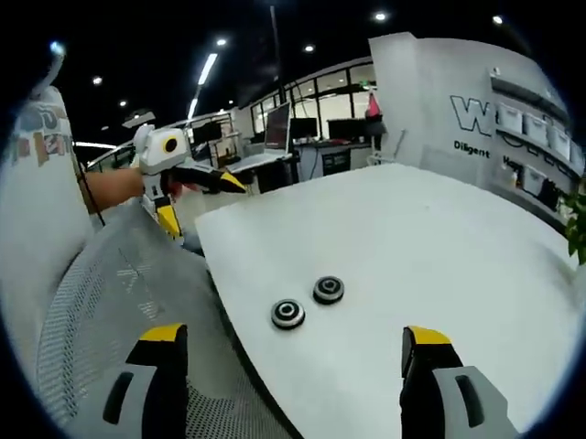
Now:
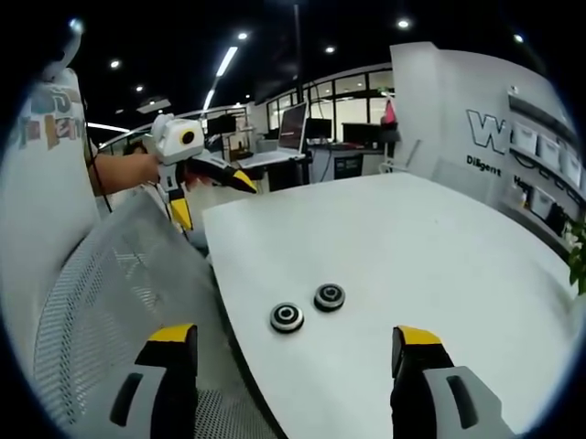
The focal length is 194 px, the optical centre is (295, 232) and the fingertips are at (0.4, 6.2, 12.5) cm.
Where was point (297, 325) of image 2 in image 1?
[298, 321]
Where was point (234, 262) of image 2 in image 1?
[229, 266]
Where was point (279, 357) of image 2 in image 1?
[283, 354]
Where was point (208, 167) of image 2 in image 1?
[193, 174]
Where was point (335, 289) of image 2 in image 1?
[334, 281]
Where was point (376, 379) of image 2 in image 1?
[383, 370]
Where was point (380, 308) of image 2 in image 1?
[380, 298]
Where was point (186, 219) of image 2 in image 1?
[174, 226]
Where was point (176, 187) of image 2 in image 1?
[161, 195]
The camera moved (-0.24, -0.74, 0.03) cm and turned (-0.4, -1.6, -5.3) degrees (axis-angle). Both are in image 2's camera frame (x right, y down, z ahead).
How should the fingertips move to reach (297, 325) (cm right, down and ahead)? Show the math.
Match in image 1: (298, 321)
Lens distortion: small
Corrected for the turn = (298, 321) rotated by (0.4, 1.6, 5.3) degrees = (295, 320)
Shift in y = 320 - 325 = -5 px, too small to triangulate
Estimated depth: about 21.9 cm
Right of the camera: about 0.2 cm
Down from the camera: about 11.5 cm
From the fingertips = (right, down, depth) - fingertips = (0.2, 11.5, 21.9) - (0.4, 6.2, 12.5) = (-0.2, 5.3, 9.4) cm
Between the fingers? no
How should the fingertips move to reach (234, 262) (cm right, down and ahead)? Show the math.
Match in image 1: (229, 266)
Lens distortion: small
Corrected for the turn = (229, 266) rotated by (0.4, 1.6, 5.3) degrees = (232, 258)
Shift in y = 258 - 262 = -4 px, too small to triangulate
Estimated depth: about 34.9 cm
Right of the camera: about -11.3 cm
Down from the camera: about 5.7 cm
From the fingertips = (right, down, depth) - fingertips = (-11.3, 5.7, 34.9) - (0.4, 6.2, 12.5) = (-11.7, -0.5, 22.4) cm
Between the fingers? no
